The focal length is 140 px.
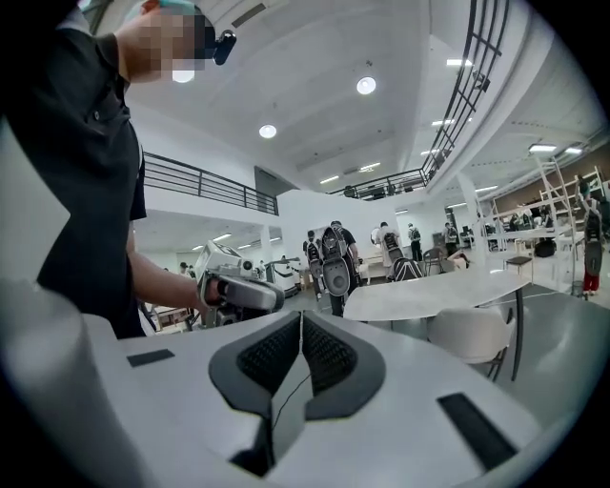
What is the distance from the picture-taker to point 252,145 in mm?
4984

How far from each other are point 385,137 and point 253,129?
599.9 cm

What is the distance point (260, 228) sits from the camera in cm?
491.8

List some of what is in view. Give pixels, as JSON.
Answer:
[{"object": "table", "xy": [438, 295]}, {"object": "chair", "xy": [472, 334]}]

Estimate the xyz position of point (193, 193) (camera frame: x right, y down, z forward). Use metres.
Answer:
(-2.813, -1.258, 3.030)

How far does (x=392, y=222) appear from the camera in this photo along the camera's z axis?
389.6 centimetres

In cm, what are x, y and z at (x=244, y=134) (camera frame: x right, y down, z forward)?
(-226.1, -405.0, 444.6)

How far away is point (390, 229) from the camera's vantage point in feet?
10.506

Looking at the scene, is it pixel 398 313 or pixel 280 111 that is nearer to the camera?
pixel 398 313

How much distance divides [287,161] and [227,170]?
374.4cm

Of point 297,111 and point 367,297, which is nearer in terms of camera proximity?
point 367,297

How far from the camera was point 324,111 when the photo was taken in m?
4.209

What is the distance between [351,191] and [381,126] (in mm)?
3286

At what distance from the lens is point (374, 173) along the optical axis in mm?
7825

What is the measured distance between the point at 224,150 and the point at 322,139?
415.2 centimetres

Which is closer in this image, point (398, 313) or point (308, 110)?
point (398, 313)

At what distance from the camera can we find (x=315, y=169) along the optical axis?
7776 millimetres

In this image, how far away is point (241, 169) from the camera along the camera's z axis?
15.148 ft
